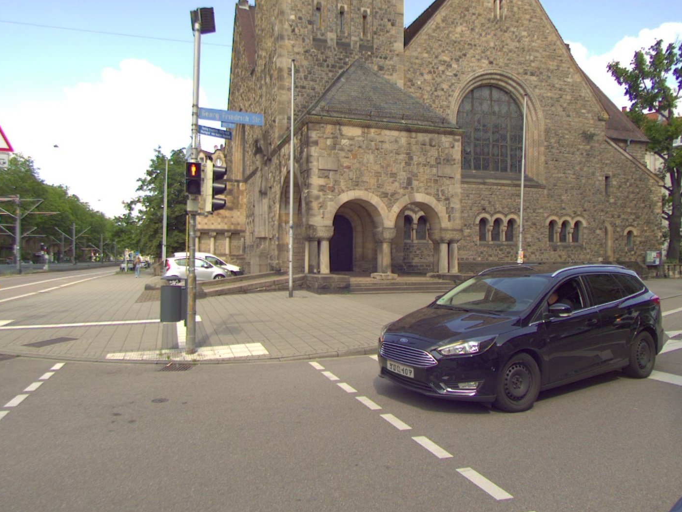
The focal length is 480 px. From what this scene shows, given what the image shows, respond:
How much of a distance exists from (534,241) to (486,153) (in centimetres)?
619

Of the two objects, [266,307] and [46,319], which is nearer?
[46,319]

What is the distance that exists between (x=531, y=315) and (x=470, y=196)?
84.0ft

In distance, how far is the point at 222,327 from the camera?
10696 mm

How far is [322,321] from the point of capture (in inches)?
438

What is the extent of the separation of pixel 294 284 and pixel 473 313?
45.1 ft

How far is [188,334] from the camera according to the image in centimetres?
975

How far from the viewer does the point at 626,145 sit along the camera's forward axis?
131ft

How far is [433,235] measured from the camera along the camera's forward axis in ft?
71.4

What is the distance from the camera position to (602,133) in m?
33.6

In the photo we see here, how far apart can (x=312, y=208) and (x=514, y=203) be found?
16.9 metres

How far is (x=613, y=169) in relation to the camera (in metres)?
35.3

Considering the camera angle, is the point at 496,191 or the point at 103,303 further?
the point at 496,191

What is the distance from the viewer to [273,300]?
15.3 meters

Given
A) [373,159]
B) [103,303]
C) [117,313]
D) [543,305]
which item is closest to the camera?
[543,305]

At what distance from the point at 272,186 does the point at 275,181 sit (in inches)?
36.4

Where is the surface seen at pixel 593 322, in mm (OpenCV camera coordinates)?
(2954, 753, 5900)

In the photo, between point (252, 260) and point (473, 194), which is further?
point (473, 194)

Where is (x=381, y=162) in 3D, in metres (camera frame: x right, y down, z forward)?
(1.66, -3.71, 20.13)

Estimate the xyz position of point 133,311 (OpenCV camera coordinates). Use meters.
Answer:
(-5.75, 1.48, 13.08)

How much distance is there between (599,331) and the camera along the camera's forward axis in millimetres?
5900

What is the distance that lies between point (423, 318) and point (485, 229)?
2624 centimetres

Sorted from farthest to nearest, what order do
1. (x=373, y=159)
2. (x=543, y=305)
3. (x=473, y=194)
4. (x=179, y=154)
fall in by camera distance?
(x=179, y=154)
(x=473, y=194)
(x=373, y=159)
(x=543, y=305)
